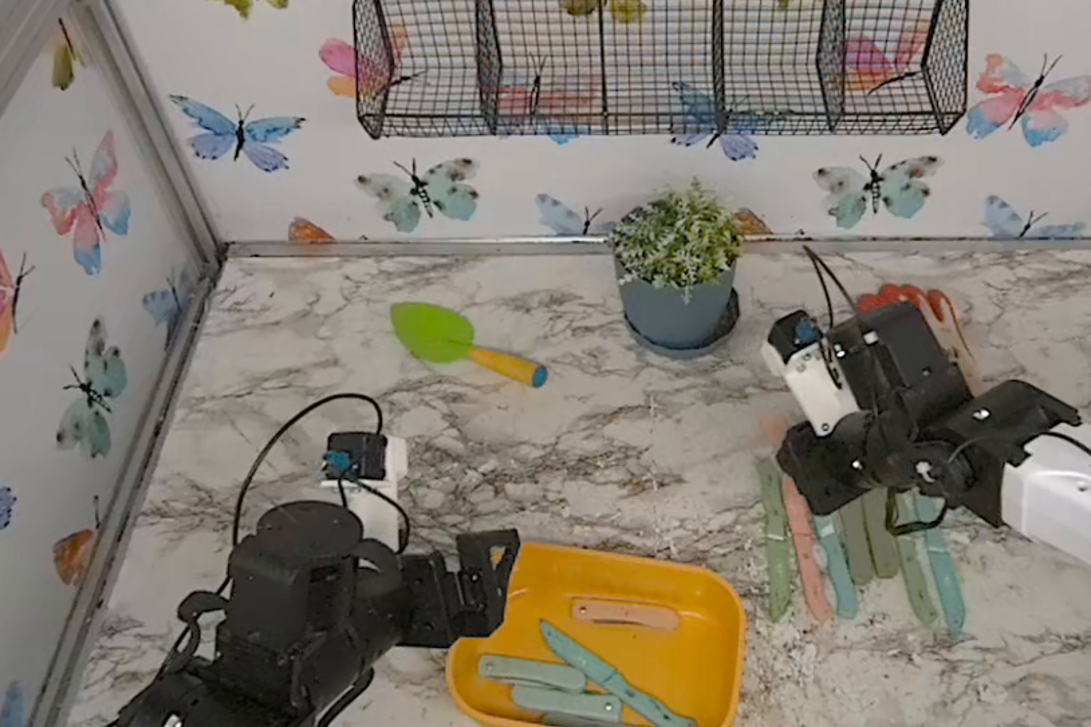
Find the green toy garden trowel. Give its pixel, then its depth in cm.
(440, 334), 115.5 cm
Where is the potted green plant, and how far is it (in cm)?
(678, 252), 101.2 cm
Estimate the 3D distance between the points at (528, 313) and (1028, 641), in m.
0.625
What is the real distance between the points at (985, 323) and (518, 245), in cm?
57.0
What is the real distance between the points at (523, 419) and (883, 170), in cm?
52.8
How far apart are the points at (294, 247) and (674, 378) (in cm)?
52.3
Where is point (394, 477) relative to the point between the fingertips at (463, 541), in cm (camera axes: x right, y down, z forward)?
-2.9, -6.0, -9.1
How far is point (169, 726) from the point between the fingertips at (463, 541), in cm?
27.0
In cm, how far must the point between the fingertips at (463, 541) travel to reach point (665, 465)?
32.5
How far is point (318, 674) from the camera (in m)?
0.572
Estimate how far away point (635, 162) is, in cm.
119.7
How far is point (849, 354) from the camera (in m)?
0.680
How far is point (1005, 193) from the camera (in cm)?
122.5
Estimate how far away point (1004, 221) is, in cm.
125.8
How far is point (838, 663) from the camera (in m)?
0.909
